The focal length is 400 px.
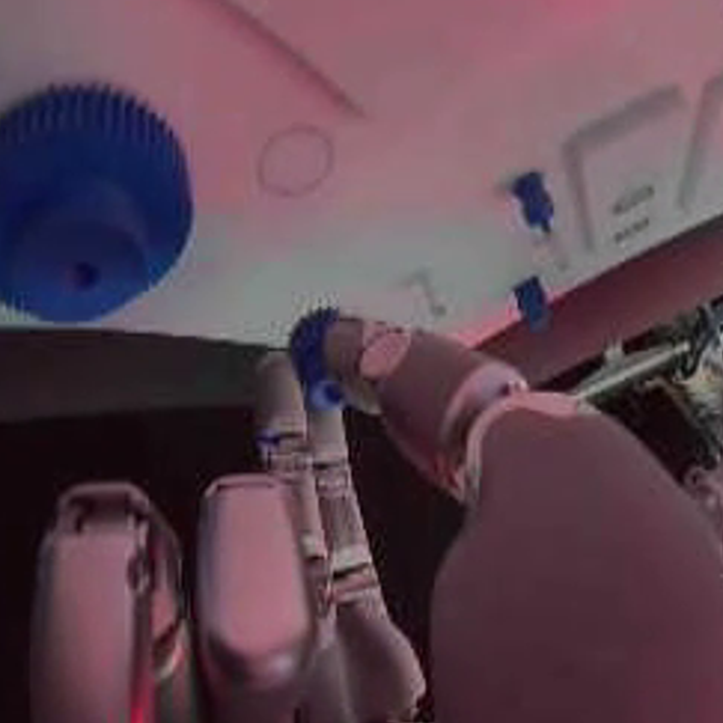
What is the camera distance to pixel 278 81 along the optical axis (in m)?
0.099

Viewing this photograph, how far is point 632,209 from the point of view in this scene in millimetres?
195

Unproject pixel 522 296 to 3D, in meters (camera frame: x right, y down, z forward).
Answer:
(0.106, -0.039, 0.259)

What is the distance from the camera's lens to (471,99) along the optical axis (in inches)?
4.75

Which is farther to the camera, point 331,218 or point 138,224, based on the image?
point 331,218

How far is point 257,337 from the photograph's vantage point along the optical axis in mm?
206

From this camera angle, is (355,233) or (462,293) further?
(462,293)

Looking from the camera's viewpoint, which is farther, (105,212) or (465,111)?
(465,111)

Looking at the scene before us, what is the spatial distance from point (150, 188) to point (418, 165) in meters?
0.090

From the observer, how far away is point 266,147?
115 millimetres

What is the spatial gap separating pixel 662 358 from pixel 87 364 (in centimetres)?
169.4

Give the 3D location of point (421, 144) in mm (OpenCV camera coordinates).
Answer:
(18, -61, 134)

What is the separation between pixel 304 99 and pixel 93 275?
6.5 cm

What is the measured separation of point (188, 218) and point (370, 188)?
0.215 ft

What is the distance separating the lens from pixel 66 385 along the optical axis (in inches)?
7.05

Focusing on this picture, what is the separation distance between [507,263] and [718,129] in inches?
5.16

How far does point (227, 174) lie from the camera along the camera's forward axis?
0.117m

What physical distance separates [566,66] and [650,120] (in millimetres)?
56

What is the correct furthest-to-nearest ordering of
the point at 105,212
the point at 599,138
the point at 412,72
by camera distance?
the point at 599,138 > the point at 412,72 > the point at 105,212

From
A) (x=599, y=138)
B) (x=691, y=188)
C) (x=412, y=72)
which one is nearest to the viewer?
(x=412, y=72)

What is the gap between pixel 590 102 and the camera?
0.129 m

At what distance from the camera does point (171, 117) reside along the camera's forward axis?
9.4 centimetres

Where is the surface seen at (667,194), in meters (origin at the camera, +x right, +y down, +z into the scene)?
(0.169, -0.090, 0.189)
